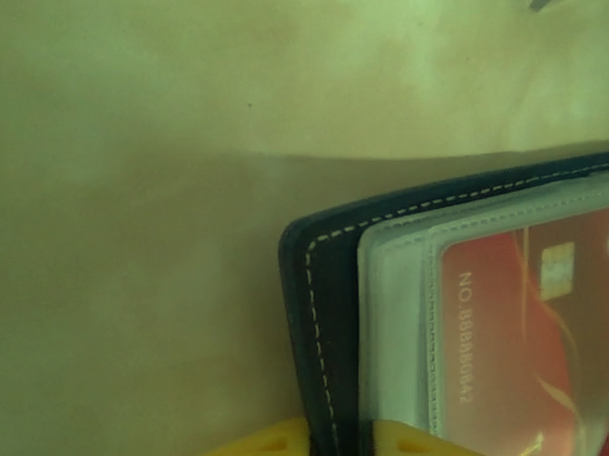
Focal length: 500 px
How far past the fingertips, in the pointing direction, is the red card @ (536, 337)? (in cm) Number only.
1.5
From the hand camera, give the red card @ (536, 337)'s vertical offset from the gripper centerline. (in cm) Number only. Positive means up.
1.5
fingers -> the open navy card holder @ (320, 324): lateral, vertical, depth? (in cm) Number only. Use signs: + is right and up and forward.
-0.4, 2.7, 0.0
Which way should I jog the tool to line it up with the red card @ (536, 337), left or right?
right
